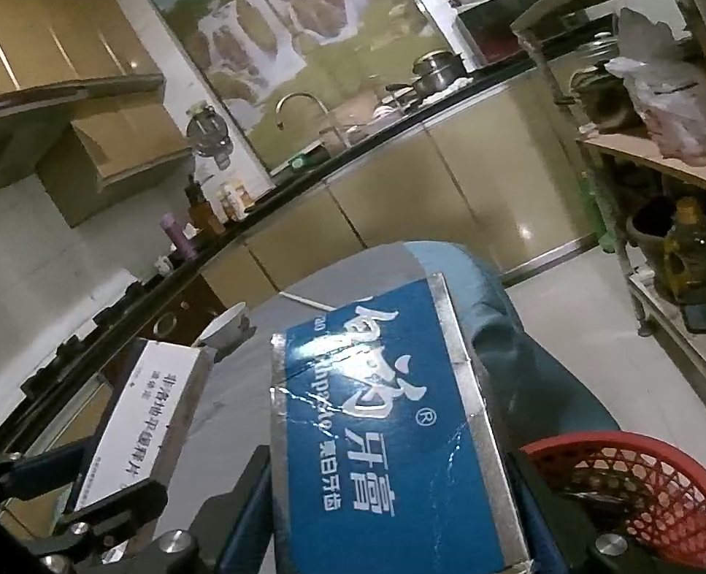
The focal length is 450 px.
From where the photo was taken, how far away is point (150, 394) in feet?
0.633

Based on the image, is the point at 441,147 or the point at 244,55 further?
the point at 244,55

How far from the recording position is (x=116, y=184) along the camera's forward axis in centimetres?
170.2

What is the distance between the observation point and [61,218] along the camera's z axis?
1678 mm

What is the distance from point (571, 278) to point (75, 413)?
1610 millimetres

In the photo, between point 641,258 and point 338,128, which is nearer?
point 641,258

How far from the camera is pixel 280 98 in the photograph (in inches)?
85.16

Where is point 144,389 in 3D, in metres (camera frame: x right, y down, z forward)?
(-0.100, 0.047, 0.195)

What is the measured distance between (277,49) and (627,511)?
7.732 ft

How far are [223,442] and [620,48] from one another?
80.1 centimetres

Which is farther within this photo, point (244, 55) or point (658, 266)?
point (244, 55)

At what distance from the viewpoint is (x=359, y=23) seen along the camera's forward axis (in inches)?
76.85

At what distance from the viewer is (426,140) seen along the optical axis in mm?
1566

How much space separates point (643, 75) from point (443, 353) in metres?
0.598

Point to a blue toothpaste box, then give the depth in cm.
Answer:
[385, 450], 9.6 cm

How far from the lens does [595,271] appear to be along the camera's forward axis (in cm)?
146.1

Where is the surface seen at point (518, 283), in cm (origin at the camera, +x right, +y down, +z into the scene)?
(65.7, -2.1, 171.7)

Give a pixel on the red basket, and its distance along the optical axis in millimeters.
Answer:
[655, 486], 246 millimeters

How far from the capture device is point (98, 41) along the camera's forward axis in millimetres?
1706
